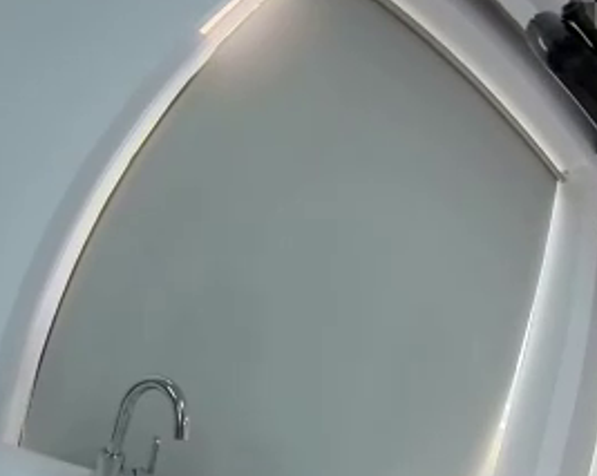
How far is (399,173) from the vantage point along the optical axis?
1.163 m

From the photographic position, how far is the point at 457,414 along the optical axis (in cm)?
100.6

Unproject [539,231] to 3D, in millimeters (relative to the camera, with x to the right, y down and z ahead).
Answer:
(1159, -107, 1429)

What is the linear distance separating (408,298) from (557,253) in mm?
969

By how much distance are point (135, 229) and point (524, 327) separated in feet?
4.881

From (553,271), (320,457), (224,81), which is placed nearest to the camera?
(320,457)

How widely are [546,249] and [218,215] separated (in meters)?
1.506

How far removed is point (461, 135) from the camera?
134.1cm

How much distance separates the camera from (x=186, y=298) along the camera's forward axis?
838mm

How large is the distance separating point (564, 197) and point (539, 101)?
54.3cm

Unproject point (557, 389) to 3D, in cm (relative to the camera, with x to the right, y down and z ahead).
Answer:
(104.0, 56.4, 99.6)

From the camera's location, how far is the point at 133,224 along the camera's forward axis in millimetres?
848

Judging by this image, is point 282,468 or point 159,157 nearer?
point 282,468

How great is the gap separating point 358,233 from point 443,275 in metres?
0.362

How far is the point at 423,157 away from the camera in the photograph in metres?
1.225

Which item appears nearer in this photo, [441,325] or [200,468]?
[200,468]

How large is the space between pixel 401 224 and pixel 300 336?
1.659 feet

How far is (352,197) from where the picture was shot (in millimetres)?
1073

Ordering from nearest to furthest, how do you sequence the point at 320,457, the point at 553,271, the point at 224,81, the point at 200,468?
the point at 200,468 < the point at 320,457 < the point at 224,81 < the point at 553,271

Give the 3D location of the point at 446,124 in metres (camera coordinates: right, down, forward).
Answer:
(0.558, -0.488, 1.319)

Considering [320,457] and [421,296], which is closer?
[320,457]

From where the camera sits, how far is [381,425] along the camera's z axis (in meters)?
0.901

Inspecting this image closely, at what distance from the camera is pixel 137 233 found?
84.6 cm
